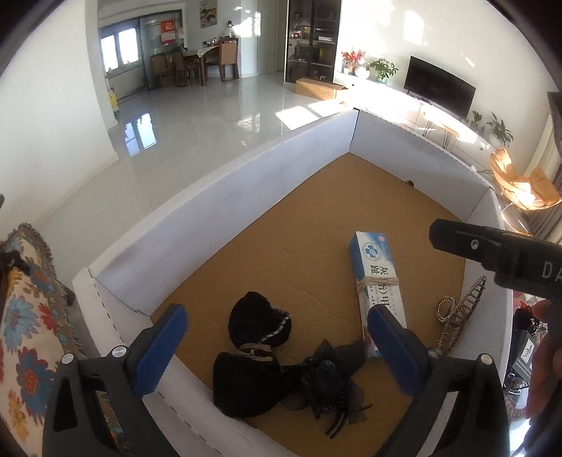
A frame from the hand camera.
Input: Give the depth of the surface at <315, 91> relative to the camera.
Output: It's roughly 222.9 cm from the lens.
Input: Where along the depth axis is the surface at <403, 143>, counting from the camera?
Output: Depth: 31.4 cm.
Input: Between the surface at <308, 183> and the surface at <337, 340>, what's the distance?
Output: Close to 23.6 cm.
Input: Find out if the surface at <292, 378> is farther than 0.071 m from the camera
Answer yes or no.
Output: yes
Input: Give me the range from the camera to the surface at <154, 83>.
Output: Its depth is about 314.0 cm.
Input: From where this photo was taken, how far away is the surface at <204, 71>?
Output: About 284.4 cm.
